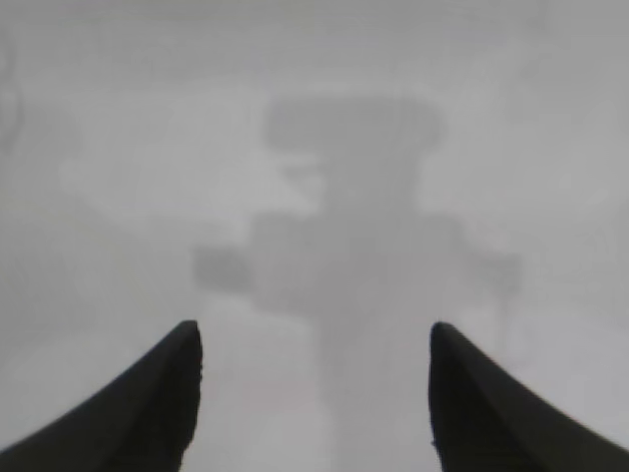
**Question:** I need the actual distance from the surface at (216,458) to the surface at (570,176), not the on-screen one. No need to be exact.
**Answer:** around 24 cm

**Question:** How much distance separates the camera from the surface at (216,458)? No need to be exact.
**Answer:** around 29 cm

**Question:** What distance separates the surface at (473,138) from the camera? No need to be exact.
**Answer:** around 26 cm

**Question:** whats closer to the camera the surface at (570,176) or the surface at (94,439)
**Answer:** the surface at (94,439)

